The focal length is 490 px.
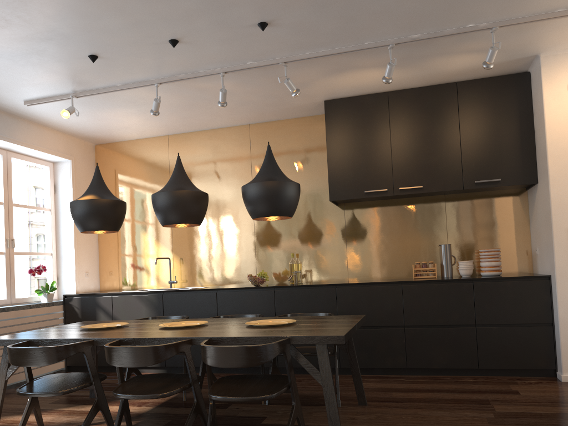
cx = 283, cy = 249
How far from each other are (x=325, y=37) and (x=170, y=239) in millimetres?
3267

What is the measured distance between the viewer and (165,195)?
3.41 metres

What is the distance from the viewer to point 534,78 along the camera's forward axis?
14.6 ft

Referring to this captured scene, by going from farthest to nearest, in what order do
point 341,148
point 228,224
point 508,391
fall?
point 228,224
point 341,148
point 508,391

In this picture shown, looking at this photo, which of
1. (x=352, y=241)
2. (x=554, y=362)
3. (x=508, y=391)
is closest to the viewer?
(x=508, y=391)

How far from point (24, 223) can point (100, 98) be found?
60.7ft

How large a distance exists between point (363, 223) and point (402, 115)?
1.23 metres

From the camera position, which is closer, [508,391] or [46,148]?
[508,391]

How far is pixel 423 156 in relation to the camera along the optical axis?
481 cm

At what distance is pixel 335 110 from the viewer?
506 cm

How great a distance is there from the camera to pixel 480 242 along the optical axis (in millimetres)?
5095

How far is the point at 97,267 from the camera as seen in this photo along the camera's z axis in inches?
247

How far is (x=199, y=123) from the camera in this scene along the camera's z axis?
18.7 ft

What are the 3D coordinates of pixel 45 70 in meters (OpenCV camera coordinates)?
(-1.97, -1.48, 4.05)

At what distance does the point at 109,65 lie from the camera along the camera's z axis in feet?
13.1

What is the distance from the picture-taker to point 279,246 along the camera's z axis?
568 centimetres

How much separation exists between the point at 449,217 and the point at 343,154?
131 cm

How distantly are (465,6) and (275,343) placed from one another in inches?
103

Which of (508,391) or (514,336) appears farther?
(514,336)

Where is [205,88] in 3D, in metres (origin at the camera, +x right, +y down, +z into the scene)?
(-0.74, -1.52, 4.61)

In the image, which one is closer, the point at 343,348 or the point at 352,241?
the point at 343,348

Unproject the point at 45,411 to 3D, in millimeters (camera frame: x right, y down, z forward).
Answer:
(-1931, 1310, 3967)

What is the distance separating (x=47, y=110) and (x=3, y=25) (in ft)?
5.83
